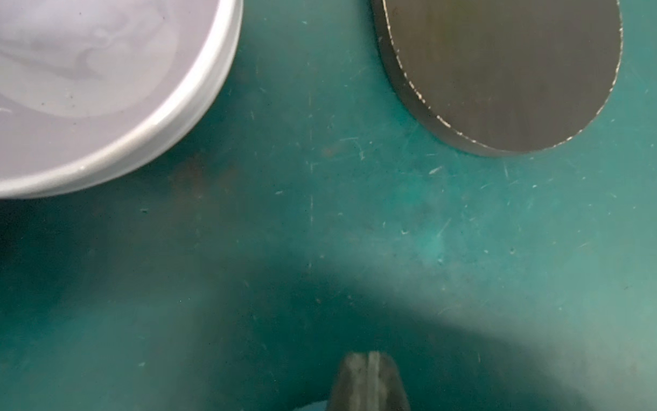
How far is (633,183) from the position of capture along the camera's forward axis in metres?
0.17

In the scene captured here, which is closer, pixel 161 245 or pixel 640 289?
pixel 161 245

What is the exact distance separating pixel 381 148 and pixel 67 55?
4.88 inches

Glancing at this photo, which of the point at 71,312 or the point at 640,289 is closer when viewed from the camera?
the point at 71,312

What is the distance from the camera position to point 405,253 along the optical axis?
0.16m

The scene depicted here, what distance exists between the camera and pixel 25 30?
0.452 feet

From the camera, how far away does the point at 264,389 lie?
0.16 meters

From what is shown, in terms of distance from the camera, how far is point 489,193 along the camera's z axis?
0.17 metres

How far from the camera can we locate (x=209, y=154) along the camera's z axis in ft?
0.51

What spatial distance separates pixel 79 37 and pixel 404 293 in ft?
0.52

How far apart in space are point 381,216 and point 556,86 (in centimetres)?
9.7

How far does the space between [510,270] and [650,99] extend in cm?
12.4

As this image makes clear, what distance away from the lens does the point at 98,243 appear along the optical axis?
0.494 feet

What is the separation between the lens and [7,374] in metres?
0.15

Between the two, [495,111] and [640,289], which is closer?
[495,111]

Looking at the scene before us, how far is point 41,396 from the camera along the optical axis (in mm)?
149

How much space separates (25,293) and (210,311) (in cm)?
6.4

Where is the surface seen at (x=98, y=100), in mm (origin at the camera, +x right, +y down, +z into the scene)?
(-84, -37, 142)

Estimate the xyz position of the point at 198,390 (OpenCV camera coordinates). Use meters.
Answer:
(-0.049, 0.067, 0.154)

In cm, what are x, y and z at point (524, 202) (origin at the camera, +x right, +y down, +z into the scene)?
(9.7, -0.1, 16.9)

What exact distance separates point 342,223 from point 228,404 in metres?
0.08
